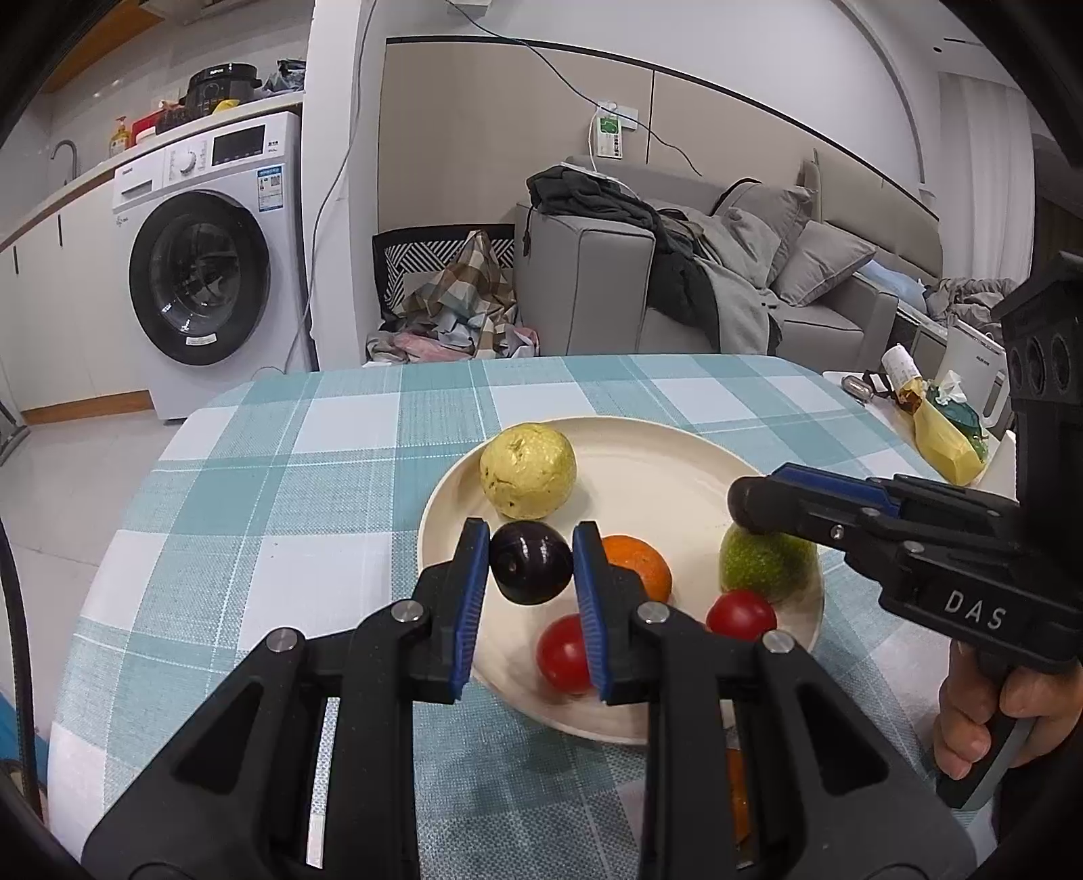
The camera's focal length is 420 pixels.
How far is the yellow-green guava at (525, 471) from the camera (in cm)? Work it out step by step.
Actual size ≈ 4.9 cm
Endpoints: (478, 473), (576, 469)
Size in pixels = √((576 - 478)² + (473 - 469)²) = 98 px
Distance = focal length × actual size / size in pixels = 420 × 4.9 / 98 = 21.0 cm
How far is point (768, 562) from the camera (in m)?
0.154
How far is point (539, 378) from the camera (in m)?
0.374
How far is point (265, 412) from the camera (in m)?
0.293
